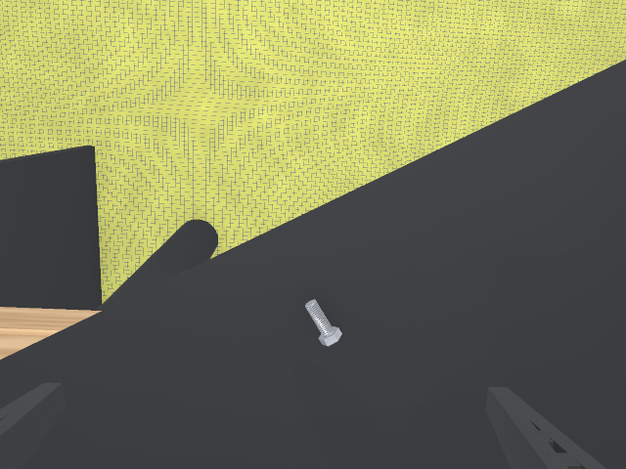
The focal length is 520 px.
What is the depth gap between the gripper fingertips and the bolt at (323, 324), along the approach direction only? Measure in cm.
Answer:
11.9cm
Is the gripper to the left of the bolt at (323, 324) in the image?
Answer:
yes
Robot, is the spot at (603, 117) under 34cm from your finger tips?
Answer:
yes
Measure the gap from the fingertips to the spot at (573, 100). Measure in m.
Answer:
0.189m
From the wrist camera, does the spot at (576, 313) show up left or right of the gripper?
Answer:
right
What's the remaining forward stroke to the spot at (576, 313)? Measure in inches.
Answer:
5.2in
